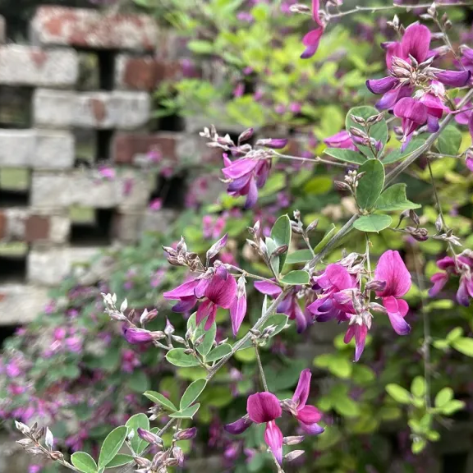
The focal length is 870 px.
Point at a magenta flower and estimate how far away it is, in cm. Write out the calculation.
Pixel: (394, 289)
Opposite edges: (388, 250), (401, 334)
Apparent size = √((401 - 388)² + (334 - 250)²) = 85 px
Real size ≈ 1.6 cm
Distance from the camera = focal length × real size / apparent size = 870 × 1.6 / 85 = 16.4 cm
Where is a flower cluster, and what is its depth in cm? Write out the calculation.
Pixel: (274, 411)
Opposite edges: (230, 433), (313, 406)
Apparent size = √((313 - 230)² + (433 - 406)²) = 87 px
Real size ≈ 1.7 cm
Distance from the camera = focal length × real size / apparent size = 870 × 1.7 / 87 = 17.0 cm
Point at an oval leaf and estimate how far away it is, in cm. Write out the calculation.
Pixel: (282, 237)
Opposite edges: (280, 270), (282, 215)
Apparent size = √((282 - 280)² + (270 - 215)²) = 55 px
Real size ≈ 1.1 cm
Distance from the camera = focal length × real size / apparent size = 870 × 1.1 / 55 = 17.4 cm
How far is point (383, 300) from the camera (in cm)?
16.8
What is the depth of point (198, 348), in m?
0.176
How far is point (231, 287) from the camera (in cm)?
16.6
